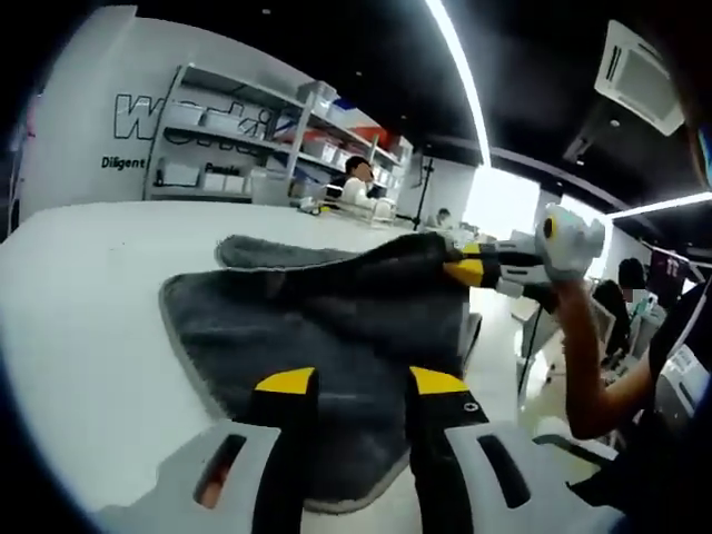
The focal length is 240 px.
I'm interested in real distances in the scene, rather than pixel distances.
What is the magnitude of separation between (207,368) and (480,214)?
18.657 feet

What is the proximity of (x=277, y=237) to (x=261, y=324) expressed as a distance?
1.307 ft

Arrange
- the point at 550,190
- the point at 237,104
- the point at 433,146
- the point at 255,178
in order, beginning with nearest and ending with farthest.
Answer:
the point at 255,178 → the point at 237,104 → the point at 550,190 → the point at 433,146

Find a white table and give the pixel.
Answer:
(89,333)

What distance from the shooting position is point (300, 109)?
7.867ft

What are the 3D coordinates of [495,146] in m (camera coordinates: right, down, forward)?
(2.985, -2.678, 4.021)

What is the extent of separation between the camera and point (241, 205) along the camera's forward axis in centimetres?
104.4

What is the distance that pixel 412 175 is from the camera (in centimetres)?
554.7

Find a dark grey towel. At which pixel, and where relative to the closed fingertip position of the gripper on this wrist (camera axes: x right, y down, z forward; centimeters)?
[334,323], offset (-2.5, 1.0, 13.1)

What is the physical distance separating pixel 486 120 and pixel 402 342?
15.077 feet

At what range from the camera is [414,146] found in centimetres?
543.2

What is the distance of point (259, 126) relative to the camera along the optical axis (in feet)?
8.242

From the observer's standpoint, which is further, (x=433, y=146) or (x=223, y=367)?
(x=433, y=146)

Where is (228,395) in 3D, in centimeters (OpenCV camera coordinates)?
(-8.9, 8.6, 12.6)

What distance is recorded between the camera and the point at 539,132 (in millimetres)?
2634

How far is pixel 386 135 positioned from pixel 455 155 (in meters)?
1.827

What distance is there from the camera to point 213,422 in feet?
0.349

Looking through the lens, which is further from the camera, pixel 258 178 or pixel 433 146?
pixel 433 146

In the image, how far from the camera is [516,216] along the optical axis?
436.7cm
